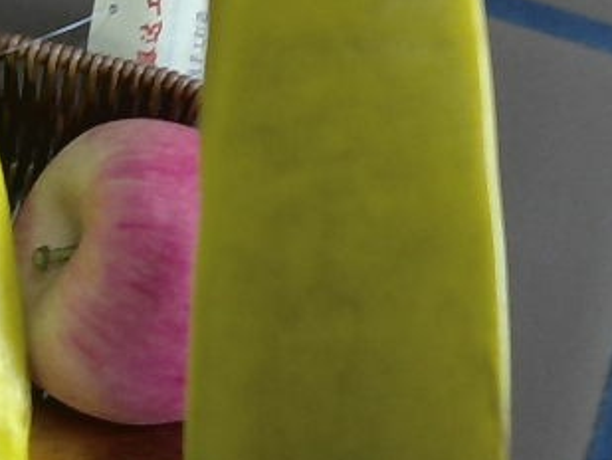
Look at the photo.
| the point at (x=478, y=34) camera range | 12 centimetres |
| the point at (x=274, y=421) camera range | 12 centimetres |
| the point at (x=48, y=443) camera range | 25 centimetres |
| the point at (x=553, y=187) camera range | 33 centimetres |
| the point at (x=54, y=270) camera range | 23 centimetres |
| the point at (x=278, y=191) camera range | 12 centimetres |
